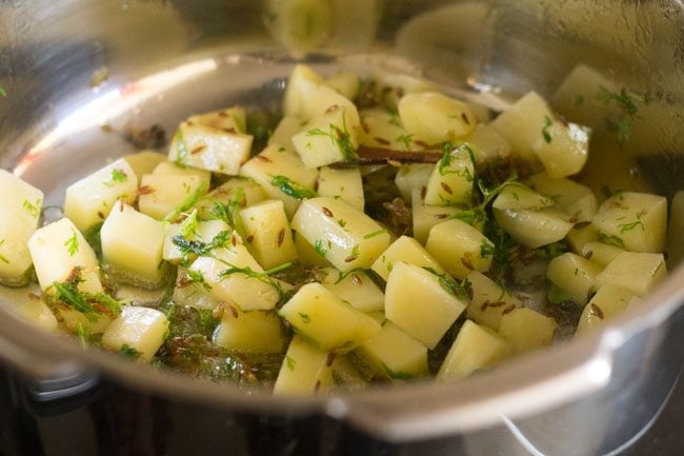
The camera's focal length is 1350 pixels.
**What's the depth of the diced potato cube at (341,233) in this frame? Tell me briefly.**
Depth: 39.3 cm.

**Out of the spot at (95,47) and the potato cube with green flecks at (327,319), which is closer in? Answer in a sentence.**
The potato cube with green flecks at (327,319) is nearer the lens.

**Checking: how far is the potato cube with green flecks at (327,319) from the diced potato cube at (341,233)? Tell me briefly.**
Best guess: 3.6 cm.

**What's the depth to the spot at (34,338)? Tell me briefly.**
Maybe 30.6 cm.

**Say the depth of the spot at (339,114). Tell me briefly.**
42.8 cm from the camera.

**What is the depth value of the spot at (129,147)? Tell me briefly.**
45.7 cm.

